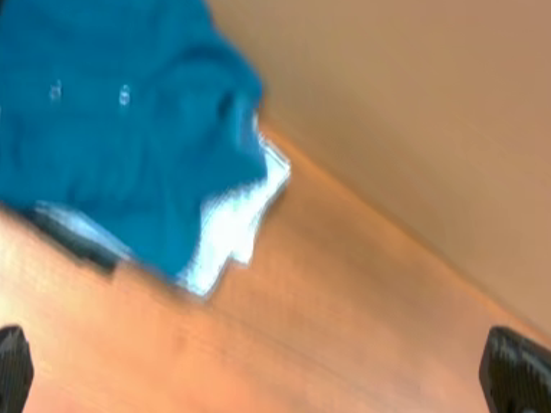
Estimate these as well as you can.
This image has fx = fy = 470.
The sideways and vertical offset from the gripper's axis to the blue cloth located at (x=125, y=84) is 13 centimetres to the left and 4 centimetres down.
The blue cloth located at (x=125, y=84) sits 39 centimetres from the gripper's fingertips.
